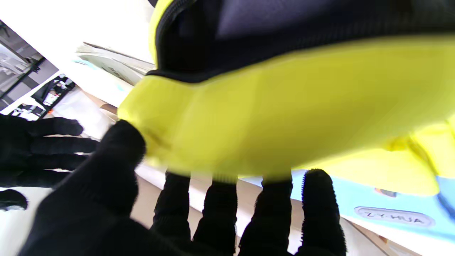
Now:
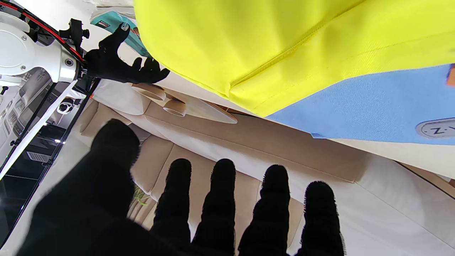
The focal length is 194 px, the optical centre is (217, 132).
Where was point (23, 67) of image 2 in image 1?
out of view
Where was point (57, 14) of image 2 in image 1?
[31, 30]
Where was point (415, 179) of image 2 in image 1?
[354, 231]
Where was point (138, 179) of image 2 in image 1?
hidden
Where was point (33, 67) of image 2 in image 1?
out of view
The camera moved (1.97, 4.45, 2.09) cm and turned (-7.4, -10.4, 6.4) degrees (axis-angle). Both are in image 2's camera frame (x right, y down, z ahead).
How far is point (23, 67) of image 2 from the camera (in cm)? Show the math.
Match in image 1: out of view, so can't triangulate
Estimated depth: about 29.3 cm
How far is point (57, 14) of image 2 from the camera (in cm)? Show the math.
Match in image 1: (31, 30)
Lens distortion: too large to triangulate
Estimated depth: about 54.9 cm
